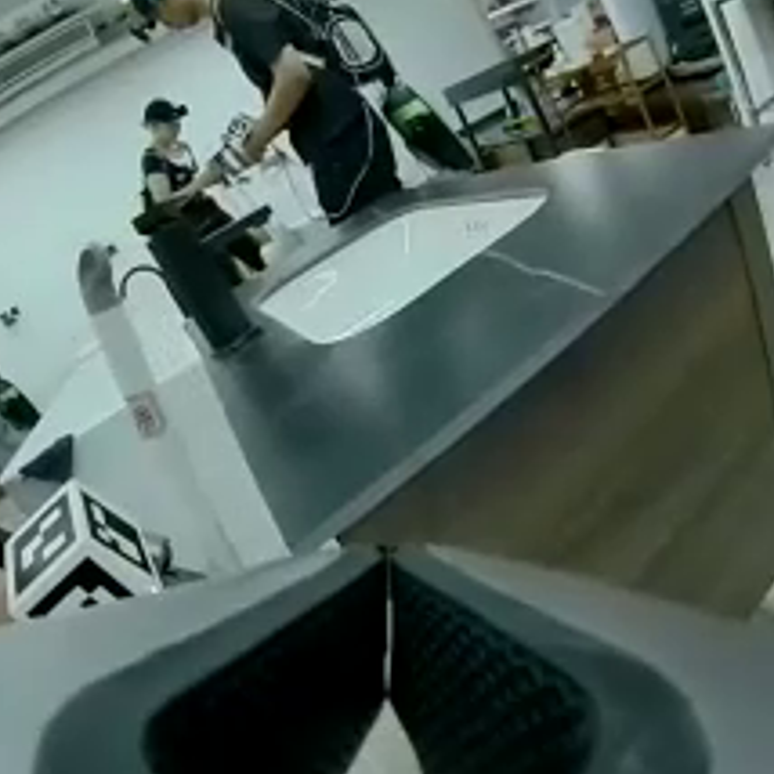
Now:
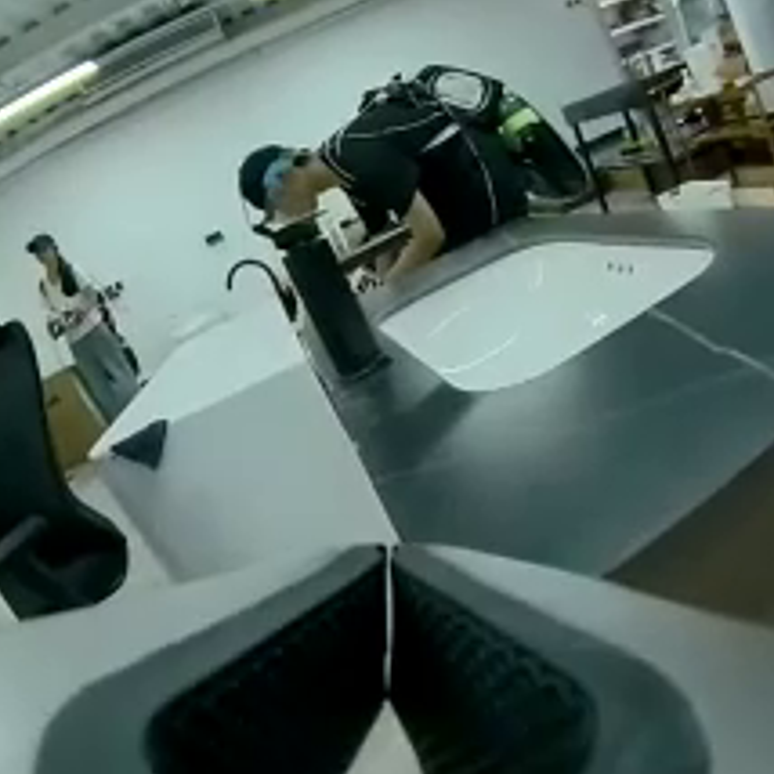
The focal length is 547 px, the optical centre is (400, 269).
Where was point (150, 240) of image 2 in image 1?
[36, 260]
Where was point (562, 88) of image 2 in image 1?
[443, 72]
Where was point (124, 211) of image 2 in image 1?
[7, 234]
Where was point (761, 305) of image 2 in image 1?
[581, 230]
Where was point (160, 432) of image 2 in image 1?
[67, 447]
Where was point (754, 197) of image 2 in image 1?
[621, 152]
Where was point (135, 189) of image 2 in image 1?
[20, 210]
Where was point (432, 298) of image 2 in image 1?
[308, 274]
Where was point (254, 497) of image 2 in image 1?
[171, 502]
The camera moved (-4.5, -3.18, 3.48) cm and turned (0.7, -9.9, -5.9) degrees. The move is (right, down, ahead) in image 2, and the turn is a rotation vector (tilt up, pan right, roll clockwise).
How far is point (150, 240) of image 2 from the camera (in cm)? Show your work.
Same point in image 1: (36, 260)
Lens distortion: too large to triangulate
Depth ≈ 392.1 cm
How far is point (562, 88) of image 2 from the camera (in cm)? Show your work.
Same point in image 1: (443, 72)
Lens distortion: too large to triangulate
Depth ≈ 431.9 cm
